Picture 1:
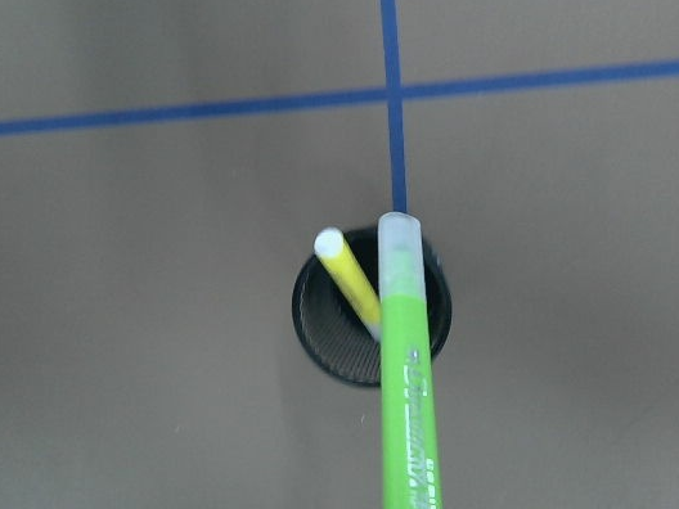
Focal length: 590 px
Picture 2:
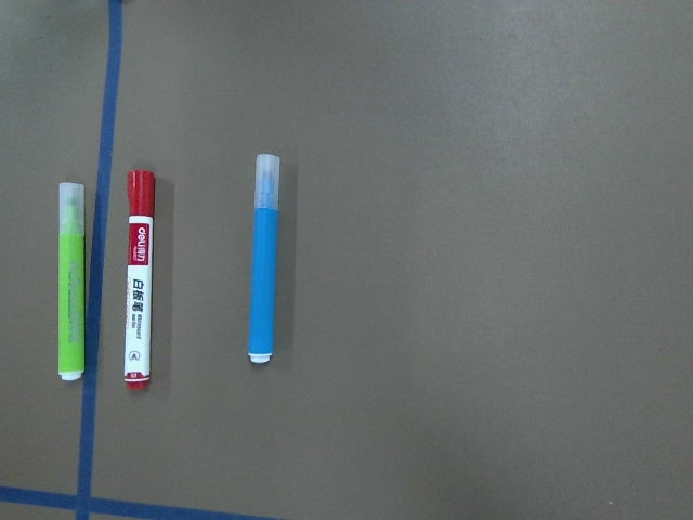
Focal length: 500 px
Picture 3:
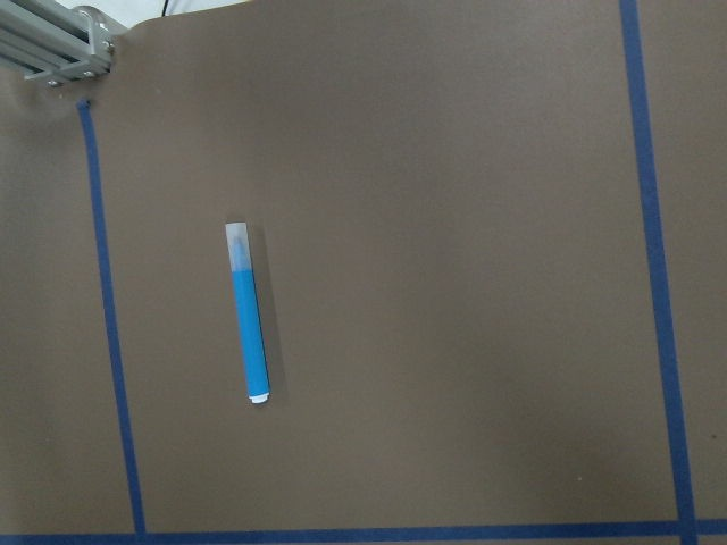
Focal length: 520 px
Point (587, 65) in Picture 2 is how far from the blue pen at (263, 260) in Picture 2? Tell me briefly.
I'd say 23.7 centimeters.
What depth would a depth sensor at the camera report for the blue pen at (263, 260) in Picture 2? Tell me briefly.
Roughly 31.9 centimeters from the viewpoint.
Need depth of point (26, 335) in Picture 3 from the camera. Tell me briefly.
Approximately 43.8 centimeters.
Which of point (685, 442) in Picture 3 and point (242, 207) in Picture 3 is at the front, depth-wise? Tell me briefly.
That's point (685, 442) in Picture 3.
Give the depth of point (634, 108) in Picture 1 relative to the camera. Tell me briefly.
Estimated at 39.0 centimeters.
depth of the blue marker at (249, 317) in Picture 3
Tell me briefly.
Roughly 38.2 centimeters.
